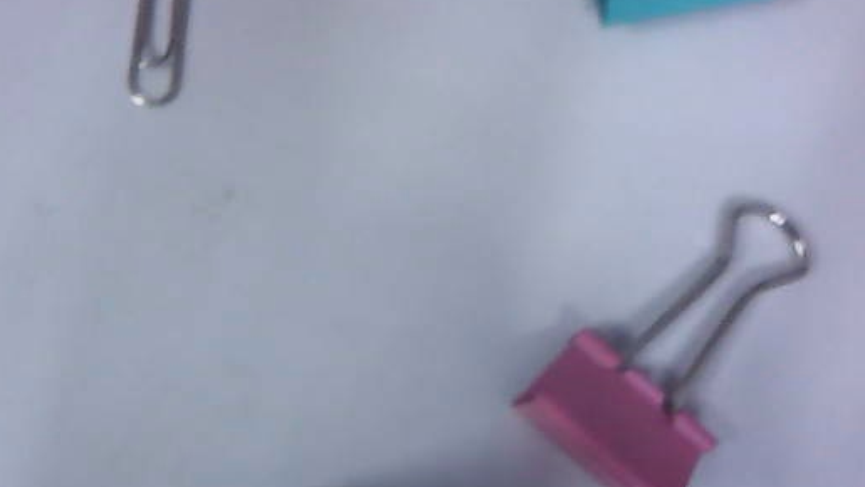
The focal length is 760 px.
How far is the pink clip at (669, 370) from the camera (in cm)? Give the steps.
Real size ≈ 4.8 cm
Edges: (587, 467), (793, 225)
Size in the image = sqrt((793 - 587)^2 + (467 - 225)^2) = 318 px
Depth = focal length * real size / size in the image = 760 * 4.8 / 318 = 11.5 cm
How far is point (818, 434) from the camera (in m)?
0.117
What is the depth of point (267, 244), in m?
0.123
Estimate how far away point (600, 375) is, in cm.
11.4
